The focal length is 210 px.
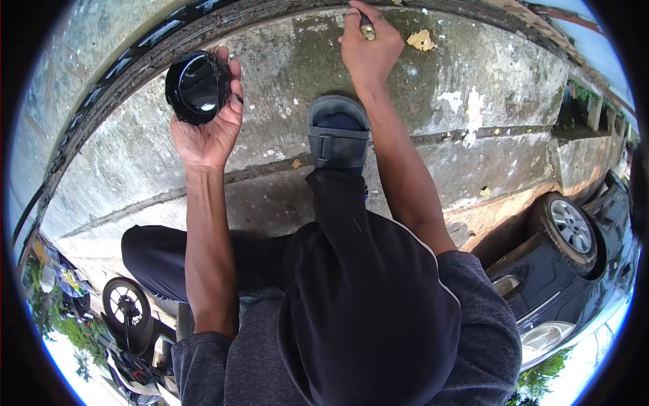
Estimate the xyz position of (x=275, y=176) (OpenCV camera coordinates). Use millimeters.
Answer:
(-121, -44, 469)

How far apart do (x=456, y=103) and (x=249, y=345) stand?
567 millimetres

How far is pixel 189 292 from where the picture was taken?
22.6 cm

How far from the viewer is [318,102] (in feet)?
1.06

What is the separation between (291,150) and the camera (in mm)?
423

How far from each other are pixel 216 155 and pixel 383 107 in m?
0.22

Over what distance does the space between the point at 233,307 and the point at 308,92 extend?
37.8cm

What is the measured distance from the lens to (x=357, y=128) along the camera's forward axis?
0.36m

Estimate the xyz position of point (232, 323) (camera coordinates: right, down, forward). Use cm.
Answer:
(-14.4, 19.2, 24.6)

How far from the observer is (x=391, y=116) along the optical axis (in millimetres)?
250

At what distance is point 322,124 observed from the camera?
352mm

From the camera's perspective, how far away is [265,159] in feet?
1.41

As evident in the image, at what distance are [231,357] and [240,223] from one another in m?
0.44

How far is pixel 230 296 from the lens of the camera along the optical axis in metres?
0.26

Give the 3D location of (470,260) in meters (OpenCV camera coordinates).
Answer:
(0.190, 0.086, 0.220)

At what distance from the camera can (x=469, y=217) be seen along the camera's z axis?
0.69 m
